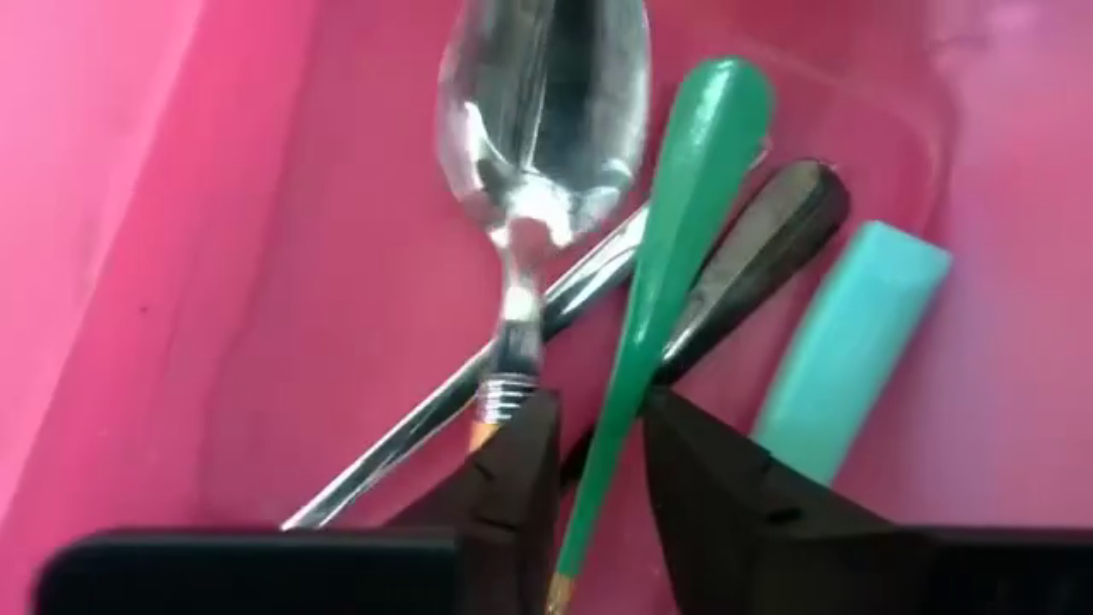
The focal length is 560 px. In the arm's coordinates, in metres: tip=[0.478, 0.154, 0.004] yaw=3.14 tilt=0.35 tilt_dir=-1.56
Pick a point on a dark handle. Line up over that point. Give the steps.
Dark handle: pixel (771, 222)
Spot straight below the gripper: (601, 407)
Offset right in the image: about 0.035 m
Offset up in the image: about 0.037 m
Image right, in the arm's axes = (cos(yaw), sin(yaw)) = (cos(3.14), sin(3.14)) = (-1.000, 0.002)
Image up, in the arm's axes = (-sin(yaw), cos(yaw)) = (-0.002, -1.000)
Move = offset right * image right + offset up * image up = 0.035 * (-1.000, 0.002) + 0.037 * (-0.002, -1.000) = (-0.035, -0.037) m
Target = tip + move = (0.478, 0.154) + (-0.035, -0.037) = (0.443, 0.117) m
Length of the move = sqrt((-0.035)^2 + (-0.037)^2) = 0.051 m
Lined up before the move (within 0.02 m)? 0.051 >= 0.02, so no
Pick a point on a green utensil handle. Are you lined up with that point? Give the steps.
Green utensil handle: pixel (658, 272)
Spot straight below the gripper: (601, 407)
Offset right in the image: about 0.011 m
Offset up in the image: about 0.027 m
Image right, in the arm's axes = (cos(yaw), sin(yaw)) = (cos(3.14), sin(3.14)) = (-1.000, 0.002)
Image up, in the arm's axes = (-sin(yaw), cos(yaw)) = (-0.002, -1.000)
Move = offset right * image right + offset up * image up = 0.011 * (-1.000, 0.002) + 0.027 * (-0.002, -1.000) = (-0.011, -0.027) m
Target = tip + move = (0.478, 0.154) + (-0.011, -0.027) = (0.467, 0.127) m
Length of the move = sqrt((-0.011)^2 + (-0.027)^2) = 0.029 m
Lined up (within 0.02 m)? 0.029 >= 0.02, so no
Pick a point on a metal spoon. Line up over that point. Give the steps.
Metal spoon: pixel (538, 118)
Spot straight below the gripper: (601, 407)
Offset right in the image: about -0.013 m
Offset up in the image: about 0.056 m
Image right, in the arm's axes = (cos(yaw), sin(yaw)) = (cos(3.14), sin(3.14)) = (-1.000, 0.002)
Image up, in the arm's axes = (-sin(yaw), cos(yaw)) = (-0.002, -1.000)
Move = offset right * image right + offset up * image up = -0.013 * (-1.000, 0.002) + 0.056 * (-0.002, -1.000) = (0.013, -0.056) m
Target = tip + move = (0.478, 0.154) + (0.013, -0.056) = (0.491, 0.098) m
Length of the move = sqrt(0.013^2 + (-0.056)^2) = 0.057 m
Lined up before the move (within 0.02 m)? 0.057 >= 0.02, so no
